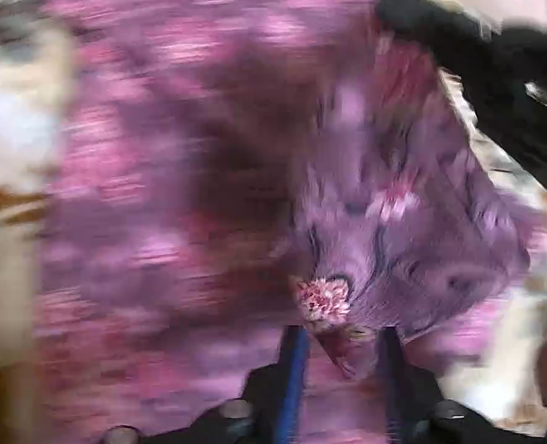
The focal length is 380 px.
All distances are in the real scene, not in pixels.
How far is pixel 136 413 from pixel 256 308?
8.8cm

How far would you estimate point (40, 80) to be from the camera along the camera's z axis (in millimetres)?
206

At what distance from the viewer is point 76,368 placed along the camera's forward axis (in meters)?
0.15

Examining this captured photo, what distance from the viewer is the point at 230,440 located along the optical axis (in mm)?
73

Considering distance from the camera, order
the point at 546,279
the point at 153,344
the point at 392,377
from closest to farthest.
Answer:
the point at 392,377, the point at 153,344, the point at 546,279

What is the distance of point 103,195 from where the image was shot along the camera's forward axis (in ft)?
0.62

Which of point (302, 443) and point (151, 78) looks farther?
point (151, 78)

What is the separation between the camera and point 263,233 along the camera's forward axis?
22.2 centimetres

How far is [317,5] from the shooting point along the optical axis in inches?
14.90

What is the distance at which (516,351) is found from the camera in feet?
1.04

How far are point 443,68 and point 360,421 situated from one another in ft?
0.65

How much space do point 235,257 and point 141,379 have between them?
3.32 inches

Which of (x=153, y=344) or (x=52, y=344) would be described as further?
(x=153, y=344)

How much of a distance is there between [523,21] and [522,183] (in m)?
0.40

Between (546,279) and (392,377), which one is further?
(546,279)

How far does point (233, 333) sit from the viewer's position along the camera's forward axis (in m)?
0.20

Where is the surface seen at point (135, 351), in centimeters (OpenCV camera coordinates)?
(-7.0, 6.1, 17.1)

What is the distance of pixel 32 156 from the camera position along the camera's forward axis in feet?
0.61

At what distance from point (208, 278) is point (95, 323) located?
0.07 meters

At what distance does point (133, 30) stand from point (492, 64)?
0.22m

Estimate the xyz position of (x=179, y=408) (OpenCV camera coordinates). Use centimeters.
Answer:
(-5.2, 9.5, 17.7)

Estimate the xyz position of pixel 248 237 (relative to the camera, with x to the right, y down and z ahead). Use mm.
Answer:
(-15, 8, 217)

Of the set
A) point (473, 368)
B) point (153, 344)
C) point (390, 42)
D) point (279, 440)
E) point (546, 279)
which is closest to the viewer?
point (279, 440)
